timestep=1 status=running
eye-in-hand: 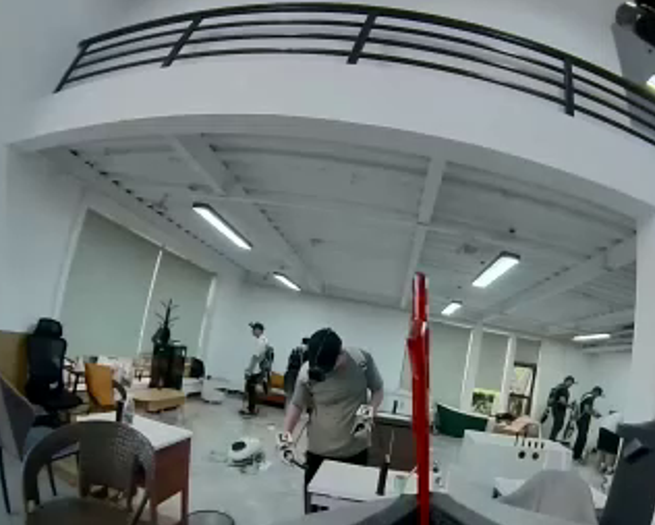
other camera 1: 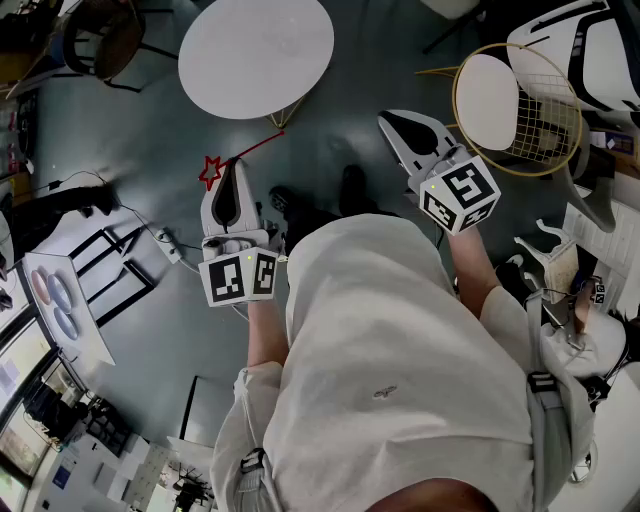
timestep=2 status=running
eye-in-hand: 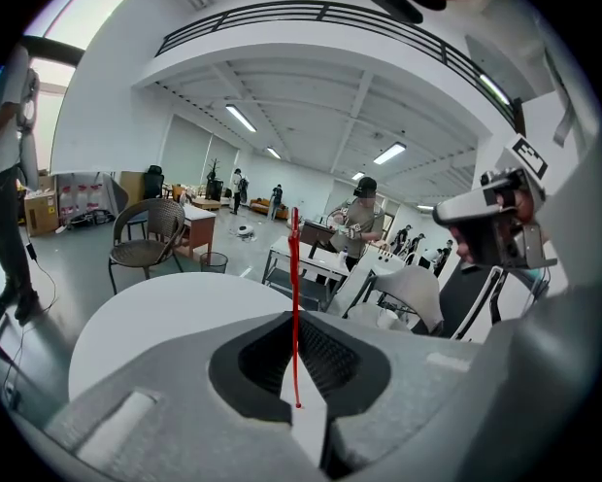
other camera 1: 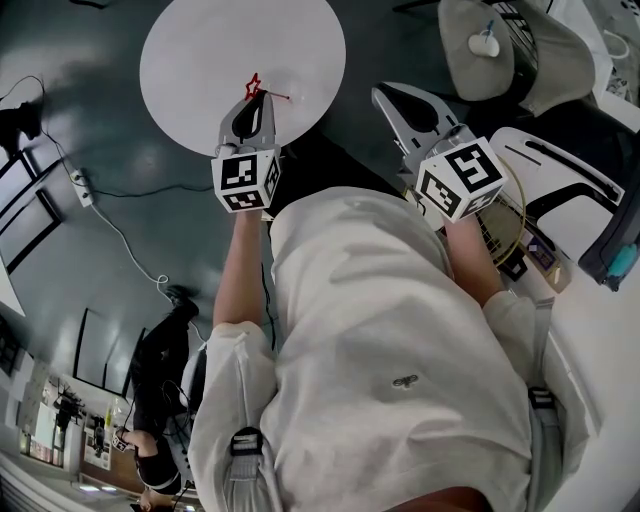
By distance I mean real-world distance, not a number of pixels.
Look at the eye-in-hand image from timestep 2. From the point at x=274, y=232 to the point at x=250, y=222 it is 92 cm.
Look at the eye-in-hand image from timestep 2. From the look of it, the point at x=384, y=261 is 364 cm from the camera.
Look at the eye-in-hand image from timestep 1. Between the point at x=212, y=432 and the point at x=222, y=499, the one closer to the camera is the point at x=222, y=499.
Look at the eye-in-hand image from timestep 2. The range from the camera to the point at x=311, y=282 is 160 cm.
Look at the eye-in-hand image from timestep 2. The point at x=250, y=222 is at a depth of 458 cm.
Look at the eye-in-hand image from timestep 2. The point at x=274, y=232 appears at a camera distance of 436 cm.
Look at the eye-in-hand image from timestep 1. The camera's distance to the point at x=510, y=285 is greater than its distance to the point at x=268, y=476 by 124 cm.
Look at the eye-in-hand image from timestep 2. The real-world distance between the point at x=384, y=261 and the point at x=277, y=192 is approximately 396 cm.
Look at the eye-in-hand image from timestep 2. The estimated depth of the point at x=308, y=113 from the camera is 230 cm.
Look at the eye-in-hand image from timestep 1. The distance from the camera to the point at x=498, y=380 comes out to 401 cm.
